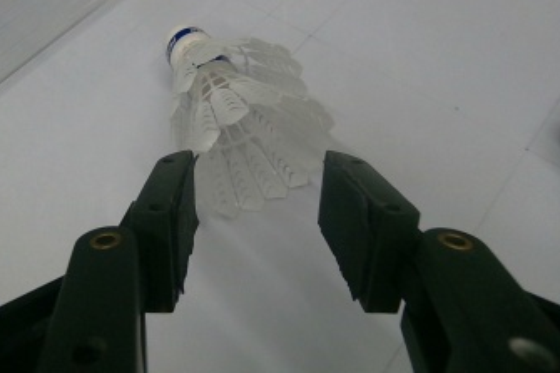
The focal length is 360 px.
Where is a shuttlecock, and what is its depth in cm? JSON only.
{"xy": [276, 116], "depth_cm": 18.4}
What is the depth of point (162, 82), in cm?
20.4
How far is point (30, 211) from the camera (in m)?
0.18
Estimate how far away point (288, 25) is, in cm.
21.3
